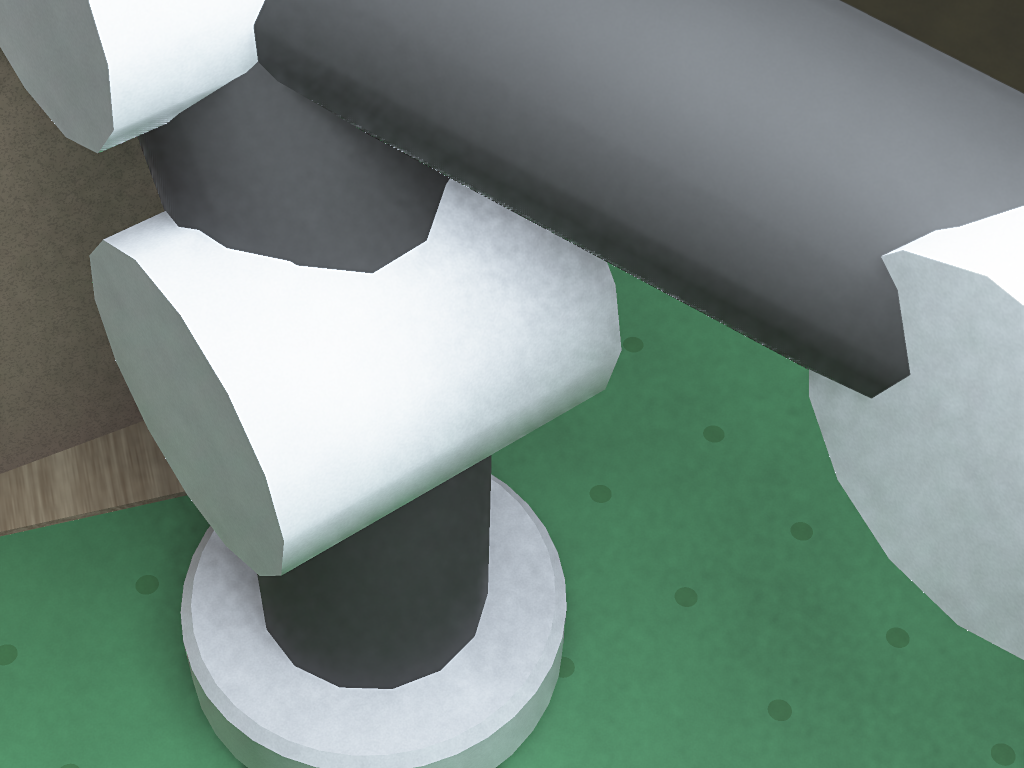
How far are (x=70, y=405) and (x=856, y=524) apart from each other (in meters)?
0.303

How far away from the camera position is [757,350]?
2.293 feet

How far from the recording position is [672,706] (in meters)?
0.593

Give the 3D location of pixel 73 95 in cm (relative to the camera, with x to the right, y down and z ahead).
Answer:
(-10.3, -6.8, 39.5)

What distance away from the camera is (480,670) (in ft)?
1.840

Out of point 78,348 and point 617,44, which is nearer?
point 617,44

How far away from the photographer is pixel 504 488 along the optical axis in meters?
0.609

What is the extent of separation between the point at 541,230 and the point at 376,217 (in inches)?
1.84

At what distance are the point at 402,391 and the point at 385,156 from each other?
0.059m

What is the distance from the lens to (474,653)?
1.853 feet

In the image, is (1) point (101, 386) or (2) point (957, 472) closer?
(2) point (957, 472)

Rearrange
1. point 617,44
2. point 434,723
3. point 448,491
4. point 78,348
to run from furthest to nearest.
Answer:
1. point 78,348
2. point 434,723
3. point 448,491
4. point 617,44

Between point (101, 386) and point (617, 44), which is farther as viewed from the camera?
point (101, 386)

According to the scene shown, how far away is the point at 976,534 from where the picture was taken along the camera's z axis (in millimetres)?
371

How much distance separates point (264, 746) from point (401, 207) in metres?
0.210

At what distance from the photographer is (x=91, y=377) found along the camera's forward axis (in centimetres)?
63.2

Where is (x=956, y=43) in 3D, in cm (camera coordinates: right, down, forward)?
(50.8, -38.9, 191.9)

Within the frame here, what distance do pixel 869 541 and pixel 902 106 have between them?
0.313 meters

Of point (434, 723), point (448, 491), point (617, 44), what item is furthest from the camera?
point (434, 723)

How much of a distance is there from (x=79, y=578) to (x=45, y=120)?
17.7cm

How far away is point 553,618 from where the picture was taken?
0.574 metres

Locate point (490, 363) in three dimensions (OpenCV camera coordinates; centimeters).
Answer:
(-0.6, -0.5, 43.9)

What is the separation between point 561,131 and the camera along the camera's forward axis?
0.365m
